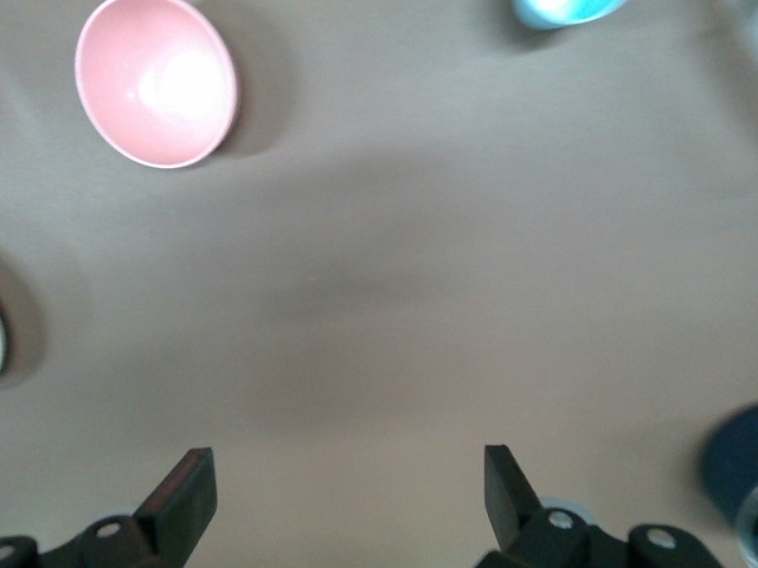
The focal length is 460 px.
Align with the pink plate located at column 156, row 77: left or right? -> Hmm, left.
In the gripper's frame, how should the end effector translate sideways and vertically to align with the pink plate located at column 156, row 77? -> It's 19.0 cm left and 21.8 cm up.
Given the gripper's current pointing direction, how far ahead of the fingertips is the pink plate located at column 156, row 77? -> The pink plate located at column 156, row 77 is 27.5 cm ahead.
